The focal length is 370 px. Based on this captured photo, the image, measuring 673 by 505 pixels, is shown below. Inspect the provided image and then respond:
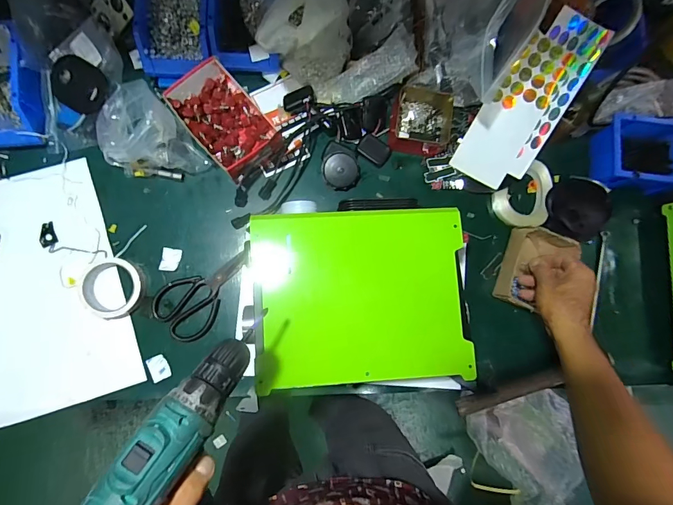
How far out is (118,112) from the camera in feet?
2.021

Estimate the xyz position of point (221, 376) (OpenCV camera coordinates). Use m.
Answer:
(-0.105, 0.113, 0.340)

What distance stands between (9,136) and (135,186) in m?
0.199

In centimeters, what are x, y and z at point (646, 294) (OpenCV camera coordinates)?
(57.9, 7.8, 69.5)

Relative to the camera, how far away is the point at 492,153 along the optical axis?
665 mm

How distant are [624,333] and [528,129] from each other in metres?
0.417

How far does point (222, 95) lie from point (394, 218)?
0.376m

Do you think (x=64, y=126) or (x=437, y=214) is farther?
(x=64, y=126)

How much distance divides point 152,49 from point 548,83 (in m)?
0.667

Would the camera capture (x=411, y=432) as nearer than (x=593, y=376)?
No

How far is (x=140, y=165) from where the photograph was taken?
644mm

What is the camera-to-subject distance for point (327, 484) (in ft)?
1.633

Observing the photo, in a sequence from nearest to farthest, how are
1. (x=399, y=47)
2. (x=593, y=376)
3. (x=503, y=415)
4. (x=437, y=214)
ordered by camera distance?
1. (x=593, y=376)
2. (x=437, y=214)
3. (x=399, y=47)
4. (x=503, y=415)

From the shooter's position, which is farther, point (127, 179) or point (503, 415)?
point (503, 415)

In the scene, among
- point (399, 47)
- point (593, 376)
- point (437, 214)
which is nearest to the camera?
point (593, 376)

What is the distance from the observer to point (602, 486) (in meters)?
0.392

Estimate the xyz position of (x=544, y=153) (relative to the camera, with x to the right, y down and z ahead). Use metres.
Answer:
(0.385, -0.182, 0.689)

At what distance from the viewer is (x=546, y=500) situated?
3.524ft

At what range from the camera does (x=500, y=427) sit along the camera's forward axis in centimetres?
110.2

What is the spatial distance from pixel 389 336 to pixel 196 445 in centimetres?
29.5

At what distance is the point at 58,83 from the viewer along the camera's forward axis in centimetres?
63.6

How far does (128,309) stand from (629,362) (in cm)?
90.3

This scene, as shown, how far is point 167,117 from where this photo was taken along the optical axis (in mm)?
599
